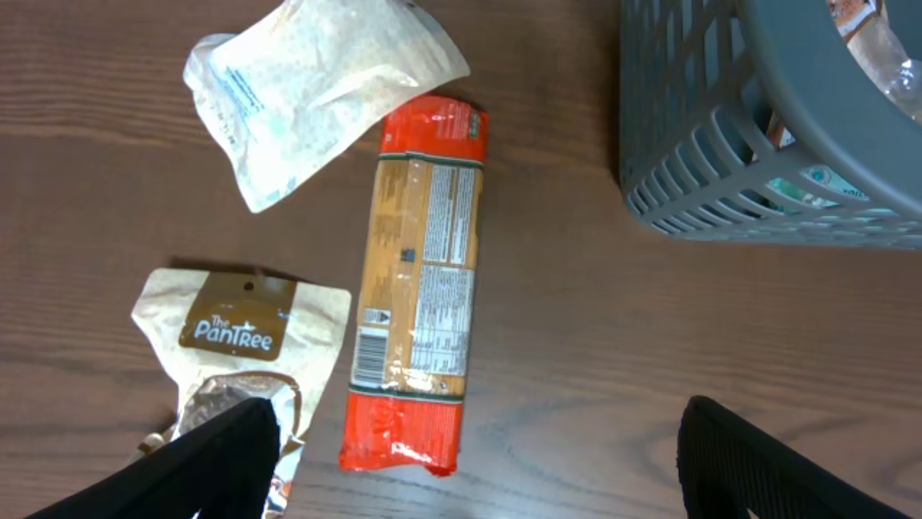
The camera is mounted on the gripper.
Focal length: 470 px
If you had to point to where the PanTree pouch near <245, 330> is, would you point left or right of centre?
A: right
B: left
B
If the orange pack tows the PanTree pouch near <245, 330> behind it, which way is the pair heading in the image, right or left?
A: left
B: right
B
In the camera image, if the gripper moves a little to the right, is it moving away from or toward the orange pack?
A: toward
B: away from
B
